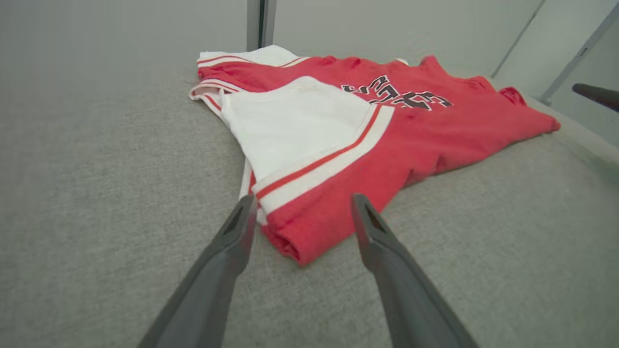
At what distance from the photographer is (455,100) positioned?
292 mm

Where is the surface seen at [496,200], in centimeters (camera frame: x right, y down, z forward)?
(14.8, 1.3, 18.2)

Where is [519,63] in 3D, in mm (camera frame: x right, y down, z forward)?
(915, -522, 974)

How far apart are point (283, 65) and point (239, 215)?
0.253m

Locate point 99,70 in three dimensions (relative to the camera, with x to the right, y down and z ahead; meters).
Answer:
(-0.203, -0.110, 0.218)

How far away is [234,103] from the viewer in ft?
0.615

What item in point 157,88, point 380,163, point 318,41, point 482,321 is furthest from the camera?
point 318,41

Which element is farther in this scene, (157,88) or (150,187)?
(157,88)

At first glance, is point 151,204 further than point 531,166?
No

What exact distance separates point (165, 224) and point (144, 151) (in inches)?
2.40

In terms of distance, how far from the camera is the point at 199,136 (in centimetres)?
16.5

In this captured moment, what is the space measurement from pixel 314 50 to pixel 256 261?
0.643m

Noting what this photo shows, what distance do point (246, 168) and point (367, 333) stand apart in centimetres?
11.0

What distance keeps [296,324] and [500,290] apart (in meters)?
0.119

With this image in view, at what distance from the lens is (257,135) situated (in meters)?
0.163

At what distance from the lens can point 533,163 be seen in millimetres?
243

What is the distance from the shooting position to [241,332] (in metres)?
0.092

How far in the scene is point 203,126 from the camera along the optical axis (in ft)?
0.571

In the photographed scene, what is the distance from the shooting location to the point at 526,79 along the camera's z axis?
0.988 metres

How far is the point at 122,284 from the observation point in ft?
0.306

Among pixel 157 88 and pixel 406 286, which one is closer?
pixel 406 286

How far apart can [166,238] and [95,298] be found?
0.034 meters

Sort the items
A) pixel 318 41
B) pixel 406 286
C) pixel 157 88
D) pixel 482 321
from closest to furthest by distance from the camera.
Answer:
pixel 406 286 < pixel 482 321 < pixel 157 88 < pixel 318 41
